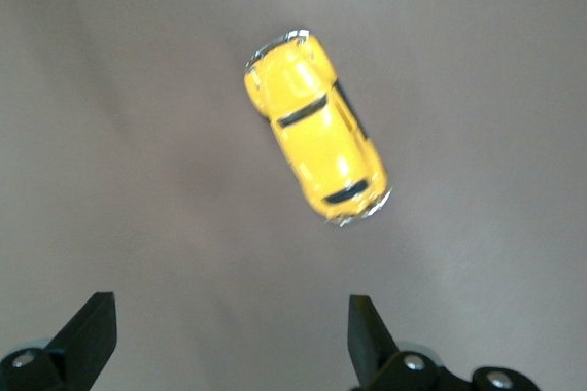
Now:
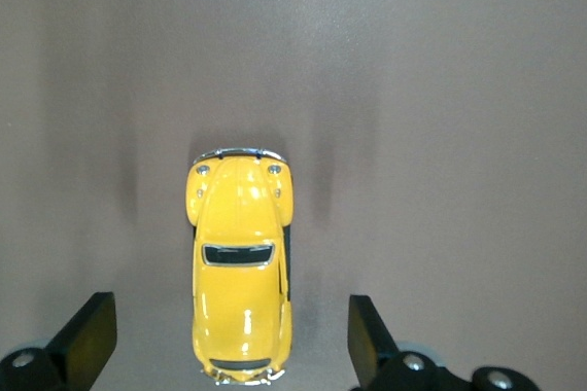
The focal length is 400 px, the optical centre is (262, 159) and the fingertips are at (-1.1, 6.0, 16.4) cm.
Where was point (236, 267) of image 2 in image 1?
[305, 118]
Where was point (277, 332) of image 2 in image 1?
[363, 155]
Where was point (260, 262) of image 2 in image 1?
[321, 108]
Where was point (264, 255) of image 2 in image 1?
[322, 103]
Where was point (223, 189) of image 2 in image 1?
[273, 77]
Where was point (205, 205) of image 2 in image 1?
[265, 94]
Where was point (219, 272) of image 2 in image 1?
[296, 129]
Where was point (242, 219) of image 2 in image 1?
[296, 89]
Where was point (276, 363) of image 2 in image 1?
[377, 183]
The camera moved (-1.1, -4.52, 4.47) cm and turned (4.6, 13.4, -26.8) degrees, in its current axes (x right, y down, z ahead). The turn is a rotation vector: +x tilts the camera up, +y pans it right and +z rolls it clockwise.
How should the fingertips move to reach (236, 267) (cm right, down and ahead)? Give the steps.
Same point in image 1: (305, 118)
Lens distortion: small
Corrected for the turn = (305, 118) rotated by (-4.6, -13.4, 26.8) degrees = (221, 151)
Disparity in y = 151 - 267 = -116 px
Pixels from centre = 151 - 159 = -8 px
Depth = (focal length · move down - pixels from centre · move ahead) / disparity = (400 · (-4.52) - (-8) · 4.47) / (-116) = (-1808 - (-35.76)) / (-116) = -1772.24 / (-116) = 15.3 cm
Right of the camera = (x - centre x) · depth / focal length = (236 - 262) · 15.3 / 400 = -1.0 cm
Down from the camera = (y - centre y) · depth / focal length = (267 - 159) · 15.3 / 400 = 4.1 cm
From the fingertips = (right, down, depth) - fingertips = (-1.0, 4.1, 15.3) - (-1.1, 6.0, 16.4) = (0.1, -1.9, -1.1) cm
Between the fingers? no
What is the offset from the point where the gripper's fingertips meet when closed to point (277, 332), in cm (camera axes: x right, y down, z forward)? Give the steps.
Same point in image 1: (363, 155)
Lens distortion: small
Corrected for the turn = (363, 155) rotated by (-4.6, -13.4, 26.8) degrees = (255, 210)
Disparity in y = 210 - 332 = -122 px
Pixels from centre = 210 - 159 = 51 px
Depth = (focal length · move down - pixels from centre · move ahead) / disparity = (400 · (-4.52) - 51 · 4.47) / (-122) = (-1808 - 227.97) / (-122) = -2035.97 / (-122) = 16.7 cm
Right of the camera = (x - centre x) · depth / focal length = (277 - 262) · 16.7 / 400 = 0.6 cm
Down from the camera = (y - centre y) · depth / focal length = (332 - 159) · 16.7 / 400 = 7.2 cm
From the fingertips = (right, down, depth) - fingertips = (0.6, 7.2, 16.7) - (-1.1, 6.0, 16.4) = (1.7, 1.2, 0.3) cm
Between the fingers? maybe
